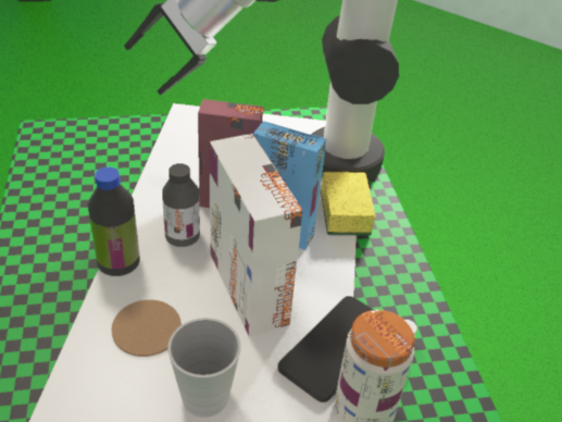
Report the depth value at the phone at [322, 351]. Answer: 82.6 centimeters.
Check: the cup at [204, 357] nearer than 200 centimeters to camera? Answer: Yep.
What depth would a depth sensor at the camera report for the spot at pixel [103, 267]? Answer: 90.0 centimeters.
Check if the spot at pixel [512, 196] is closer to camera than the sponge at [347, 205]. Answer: Nope.
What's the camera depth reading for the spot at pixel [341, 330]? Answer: 85.4 centimeters.
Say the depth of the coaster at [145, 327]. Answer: 84.1 centimeters.
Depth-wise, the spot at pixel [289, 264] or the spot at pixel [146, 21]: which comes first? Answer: The spot at pixel [289, 264].
